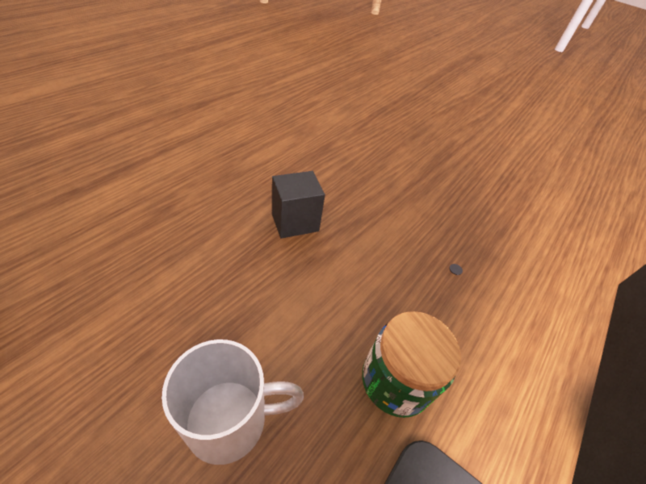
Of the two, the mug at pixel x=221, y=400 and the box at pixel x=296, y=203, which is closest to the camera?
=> That would be the mug.
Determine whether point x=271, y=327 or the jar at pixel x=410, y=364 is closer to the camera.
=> The jar at pixel x=410, y=364 is closer.
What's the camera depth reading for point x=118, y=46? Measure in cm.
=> It's 87.5cm away.
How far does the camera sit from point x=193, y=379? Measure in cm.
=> It's 34.4cm away.
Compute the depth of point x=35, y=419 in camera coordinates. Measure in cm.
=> 35.2cm, roughly.
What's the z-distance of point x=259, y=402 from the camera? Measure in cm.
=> Looks like 28.9cm.
